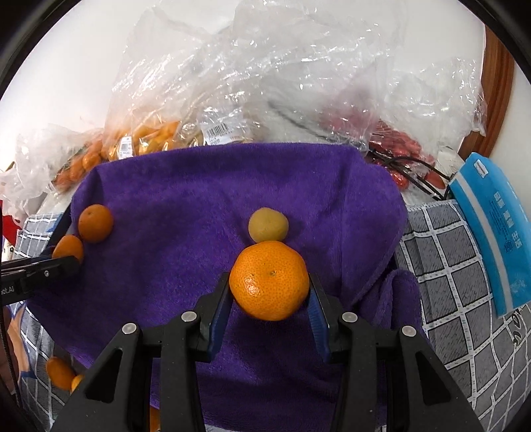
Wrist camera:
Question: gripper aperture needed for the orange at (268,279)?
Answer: Approx. 4.0 centimetres

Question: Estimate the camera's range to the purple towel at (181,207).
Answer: Approx. 17.8 centimetres

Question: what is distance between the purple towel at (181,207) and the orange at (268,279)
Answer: Approx. 12.4 centimetres

